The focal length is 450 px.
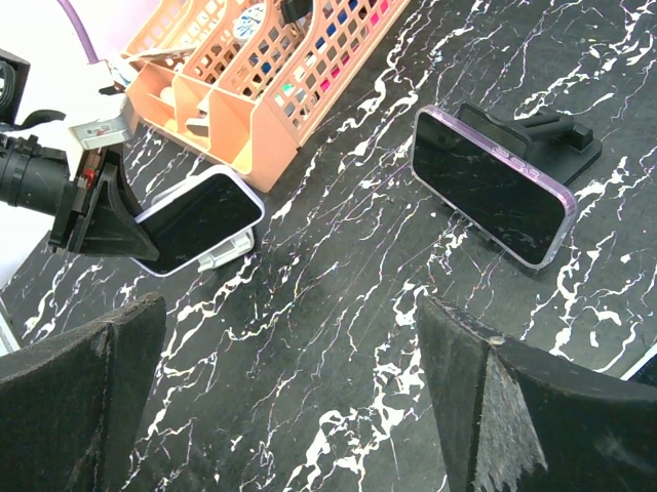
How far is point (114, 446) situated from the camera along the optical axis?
107 millimetres

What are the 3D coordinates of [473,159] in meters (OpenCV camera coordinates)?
(0.111, -0.066, 0.345)

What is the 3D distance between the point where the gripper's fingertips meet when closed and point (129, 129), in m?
0.27

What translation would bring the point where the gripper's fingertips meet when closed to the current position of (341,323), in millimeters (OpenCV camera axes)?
(25, 53, 267)

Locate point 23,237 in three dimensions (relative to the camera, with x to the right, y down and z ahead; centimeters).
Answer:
(-50.3, -1.4, 70.9)

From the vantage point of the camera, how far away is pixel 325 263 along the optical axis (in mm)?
451

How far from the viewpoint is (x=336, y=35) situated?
50.0 cm

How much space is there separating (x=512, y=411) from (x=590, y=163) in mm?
371

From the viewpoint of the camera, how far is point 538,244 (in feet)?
1.08

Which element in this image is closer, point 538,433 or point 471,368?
point 538,433

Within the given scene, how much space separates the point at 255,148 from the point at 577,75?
1.060 feet

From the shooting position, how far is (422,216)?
42.9 cm

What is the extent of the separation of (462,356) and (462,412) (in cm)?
1.4

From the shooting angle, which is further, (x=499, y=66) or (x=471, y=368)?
(x=499, y=66)

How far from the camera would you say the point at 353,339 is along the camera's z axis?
1.329 ft

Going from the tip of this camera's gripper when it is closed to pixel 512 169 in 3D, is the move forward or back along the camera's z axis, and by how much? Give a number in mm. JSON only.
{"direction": "forward", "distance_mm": 169}

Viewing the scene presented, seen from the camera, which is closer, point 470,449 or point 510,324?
point 470,449

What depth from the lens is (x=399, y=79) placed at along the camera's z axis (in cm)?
51.4

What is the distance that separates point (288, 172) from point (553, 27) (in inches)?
12.38

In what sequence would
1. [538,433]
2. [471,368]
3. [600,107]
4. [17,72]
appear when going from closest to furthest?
[538,433] < [471,368] < [17,72] < [600,107]

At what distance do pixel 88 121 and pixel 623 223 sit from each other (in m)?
0.42

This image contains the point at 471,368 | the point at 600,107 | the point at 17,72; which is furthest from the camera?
the point at 600,107

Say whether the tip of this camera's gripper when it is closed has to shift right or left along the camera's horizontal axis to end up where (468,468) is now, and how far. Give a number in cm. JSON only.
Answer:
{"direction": "right", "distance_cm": 4.5}

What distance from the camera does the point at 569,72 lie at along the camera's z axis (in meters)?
0.43

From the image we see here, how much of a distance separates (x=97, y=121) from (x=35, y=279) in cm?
44.5

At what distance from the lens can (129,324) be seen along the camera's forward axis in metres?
0.12

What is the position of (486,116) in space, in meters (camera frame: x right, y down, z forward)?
(0.116, -0.096, 0.332)
